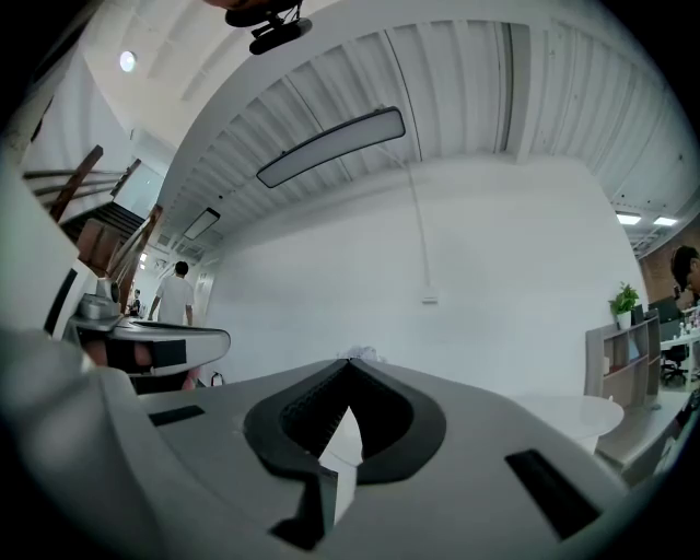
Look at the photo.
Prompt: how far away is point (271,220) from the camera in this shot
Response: 2011 millimetres.

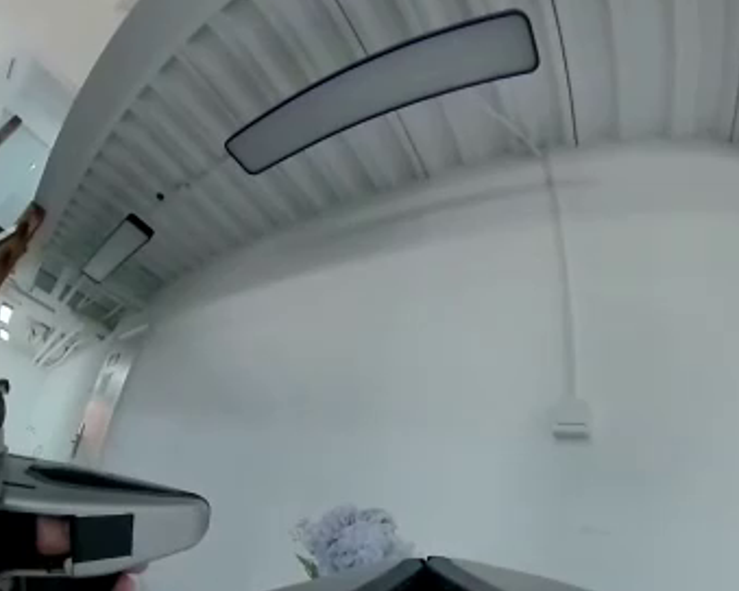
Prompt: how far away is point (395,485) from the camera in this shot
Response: 788 millimetres.

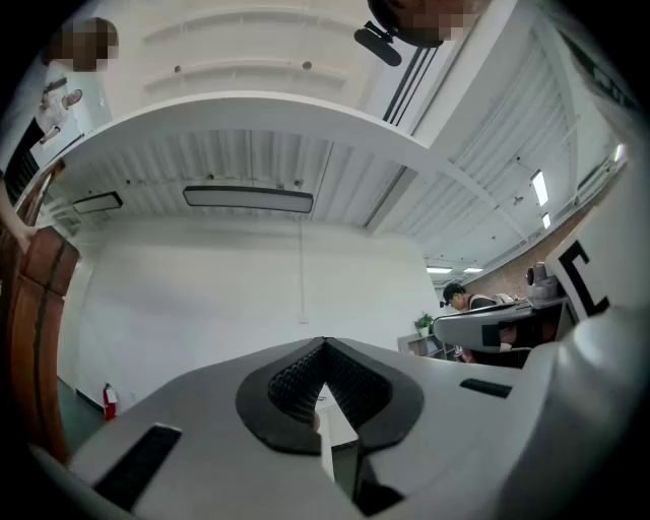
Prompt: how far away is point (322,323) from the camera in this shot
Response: 1432 millimetres.

